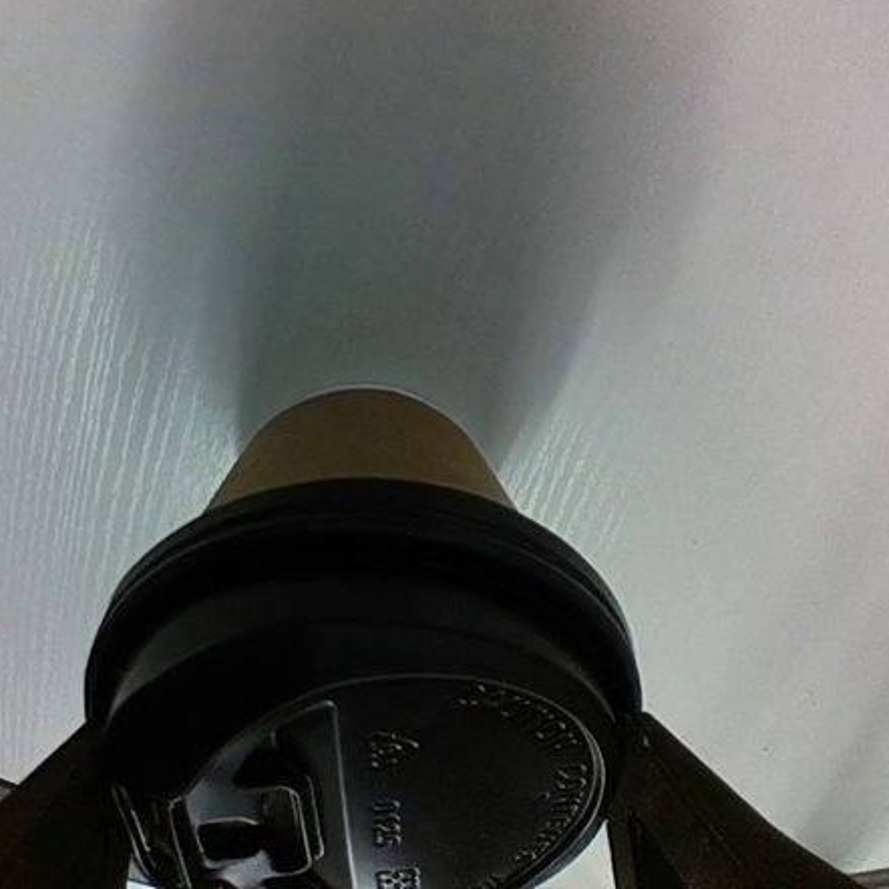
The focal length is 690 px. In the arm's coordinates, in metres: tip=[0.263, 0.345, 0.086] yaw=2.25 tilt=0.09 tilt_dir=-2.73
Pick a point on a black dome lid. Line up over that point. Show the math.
Black dome lid: pixel (369, 670)
Going straight down, the gripper lands at: (369, 760)
Gap right in the image: about 0.001 m
Gap up in the image: about 0.028 m
Image right, in the arm's axes = (cos(yaw), sin(yaw)) = (cos(2.25), sin(2.25)) = (-0.628, 0.778)
Image up, in the arm's axes = (-sin(yaw), cos(yaw)) = (-0.778, -0.628)
Move = gap right * image right + gap up * image up = 0.001 * (-0.628, 0.778) + 0.028 * (-0.778, -0.628) = (-0.022, -0.017) m
New position = tip + move = (0.263, 0.345) + (-0.022, -0.017) = (0.241, 0.328) m
Distance to move = sqrt((-0.022)^2 + (-0.017)^2) = 0.028 m
Lined up to begin with (within 0.02 m)? 0.028 >= 0.02, so no
